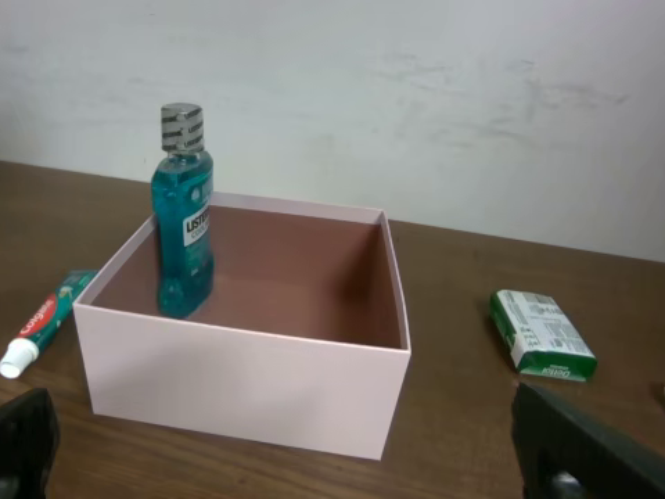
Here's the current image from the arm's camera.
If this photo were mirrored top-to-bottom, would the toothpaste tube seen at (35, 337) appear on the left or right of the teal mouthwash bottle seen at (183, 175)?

left

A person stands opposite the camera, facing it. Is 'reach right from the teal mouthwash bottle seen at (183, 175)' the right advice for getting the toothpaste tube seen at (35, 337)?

yes

